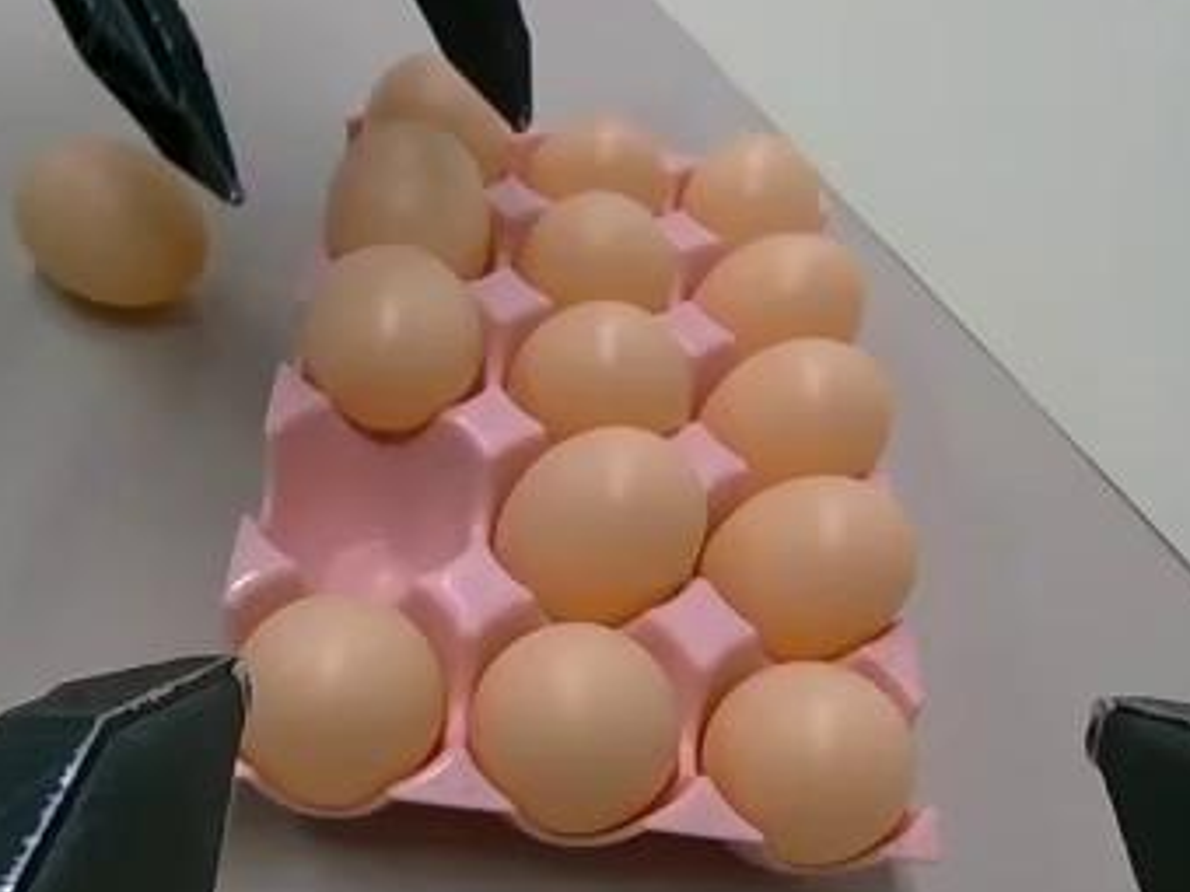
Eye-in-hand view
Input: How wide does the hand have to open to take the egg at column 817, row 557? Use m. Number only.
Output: 0.040
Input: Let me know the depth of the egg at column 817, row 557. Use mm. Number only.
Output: 273
